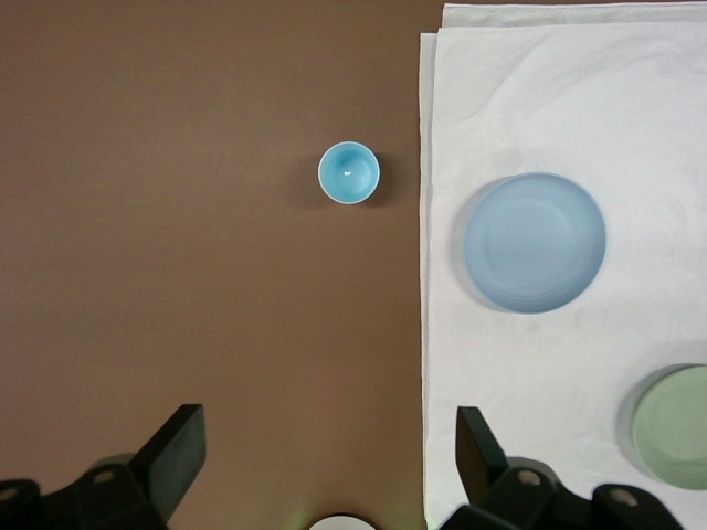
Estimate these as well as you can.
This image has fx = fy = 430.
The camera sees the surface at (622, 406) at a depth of 0.65m.
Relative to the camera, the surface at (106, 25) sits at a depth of 0.60m.
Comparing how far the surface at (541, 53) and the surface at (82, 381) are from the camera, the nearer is the surface at (541, 53).
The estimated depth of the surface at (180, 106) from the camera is 0.61m.
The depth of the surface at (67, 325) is 0.67m.
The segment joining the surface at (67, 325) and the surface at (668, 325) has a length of 0.91m.
